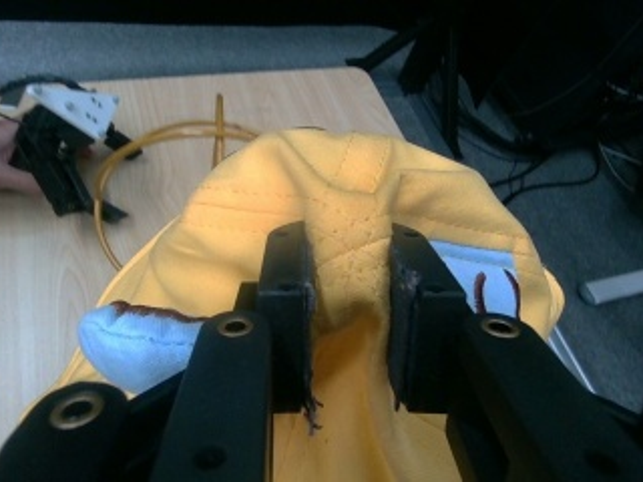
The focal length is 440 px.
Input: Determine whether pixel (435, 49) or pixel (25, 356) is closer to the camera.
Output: pixel (25, 356)
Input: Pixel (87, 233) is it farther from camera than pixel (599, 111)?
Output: No
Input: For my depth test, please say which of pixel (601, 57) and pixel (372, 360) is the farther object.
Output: pixel (601, 57)
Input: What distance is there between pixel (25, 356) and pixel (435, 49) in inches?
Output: 60.0
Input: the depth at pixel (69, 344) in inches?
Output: 15.9
